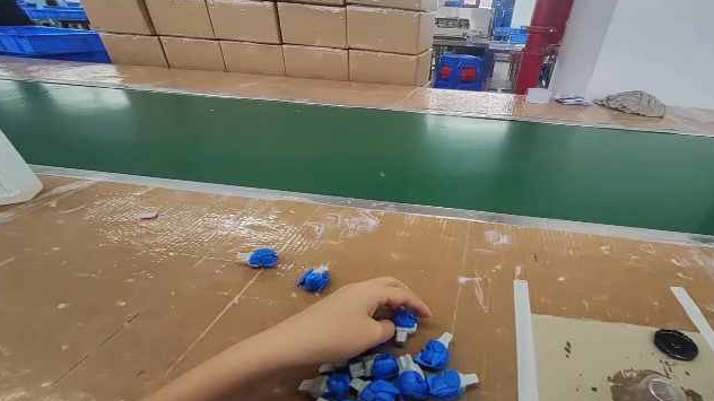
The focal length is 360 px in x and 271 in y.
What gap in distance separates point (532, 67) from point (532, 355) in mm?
1949

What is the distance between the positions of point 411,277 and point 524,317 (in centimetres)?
12.9

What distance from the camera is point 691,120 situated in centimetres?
99.1

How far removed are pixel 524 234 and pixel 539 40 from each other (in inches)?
69.91

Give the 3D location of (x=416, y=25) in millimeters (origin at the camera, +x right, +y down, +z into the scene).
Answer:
(232, -920, 1330)

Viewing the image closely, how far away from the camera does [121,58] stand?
84.47 inches

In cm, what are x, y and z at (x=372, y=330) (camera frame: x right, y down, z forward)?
(1.5, 12.8, 29.1)

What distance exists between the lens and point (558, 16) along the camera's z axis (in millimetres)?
1528

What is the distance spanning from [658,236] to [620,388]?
0.971 feet

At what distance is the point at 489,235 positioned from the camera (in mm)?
471

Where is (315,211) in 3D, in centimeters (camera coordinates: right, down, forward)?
(-5.4, 2.0, 55.9)

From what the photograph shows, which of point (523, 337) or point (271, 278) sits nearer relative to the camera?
point (523, 337)

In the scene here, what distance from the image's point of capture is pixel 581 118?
102.5 centimetres

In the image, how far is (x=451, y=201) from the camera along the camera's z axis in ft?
4.406

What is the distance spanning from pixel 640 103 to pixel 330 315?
4.286 ft

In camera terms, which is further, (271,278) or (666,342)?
(271,278)

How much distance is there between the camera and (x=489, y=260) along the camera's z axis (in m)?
0.427

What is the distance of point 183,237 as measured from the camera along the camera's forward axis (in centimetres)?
53.1

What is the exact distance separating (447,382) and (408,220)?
26.7 cm

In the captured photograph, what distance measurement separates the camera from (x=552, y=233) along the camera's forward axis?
1.525 feet
